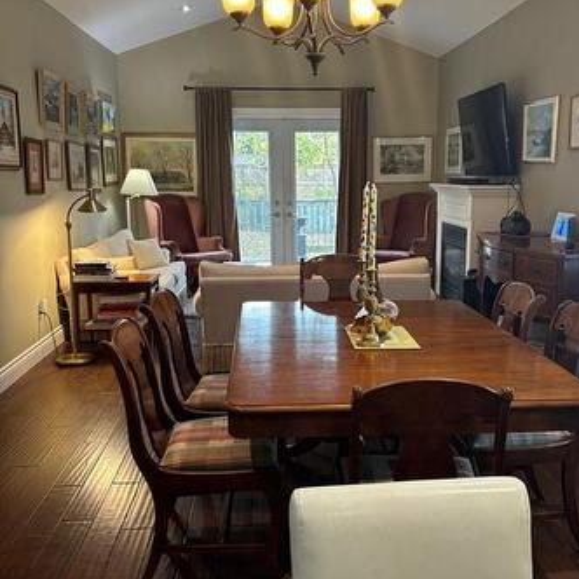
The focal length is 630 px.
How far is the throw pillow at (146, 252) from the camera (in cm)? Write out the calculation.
Endpoints: (130, 253), (167, 253)
Real size ≈ 34.3 cm
Size in pixels = 167 - 130 = 37 px
Depth = focal length · real size / size in pixels = 630 · 34.3 / 37 = 584.0 cm
